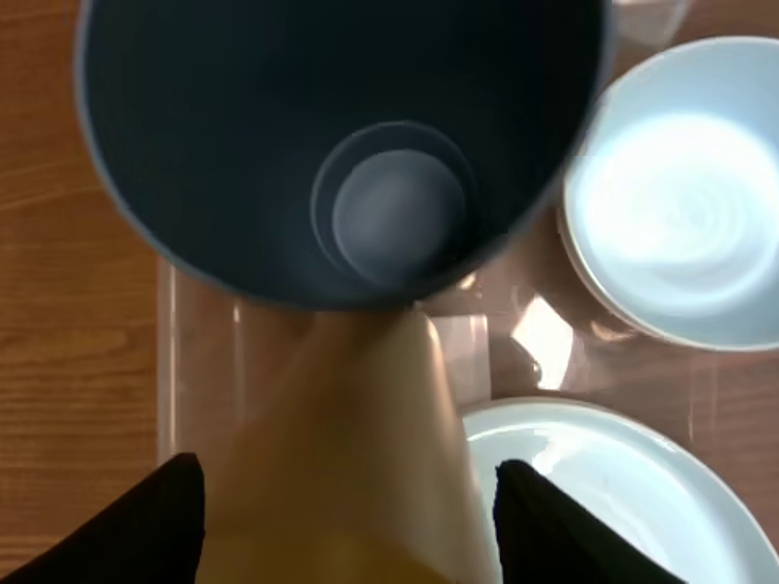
Prompt: How far does the cup at column 718, row 234 sit to either side of the jaws? Answer in cm. Roughly is fine. Answer in a sentence.
Response: Lining my fingers up with the cup at column 718, row 234 takes a sideways move of 16 cm to the right.

Prompt: How far does the pale plate at column 646, row 487 sit to either side of the jaws? Answer in cm. Roughly is fine. Answer in a sentence.
Response: Lining my fingers up with the pale plate at column 646, row 487 takes a sideways move of 13 cm to the right.

Prompt: What depth does the camera see the cup at column 718, row 234 at? Answer in cm. Roughly is fine. Answer in a sentence.
Response: From the look of it, the cup at column 718, row 234 is 23 cm from the camera.

Prompt: How far is the pale plate at column 646, row 487 beyond where the jaws currently end, along the gripper axis? Answer in cm. Roughly is fine. Answer in a sentence.
Response: In the pointing direction, the distance still to close between the jaws and the pale plate at column 646, row 487 is 11 cm.

Prompt: To aim at the pale plate at column 646, row 487, must I shift up or down in what my camera sees? Answer in a sentence.
Response: From the wrist cam's viewpoint, getting the tool on the pale plate at column 646, row 487 means going down.

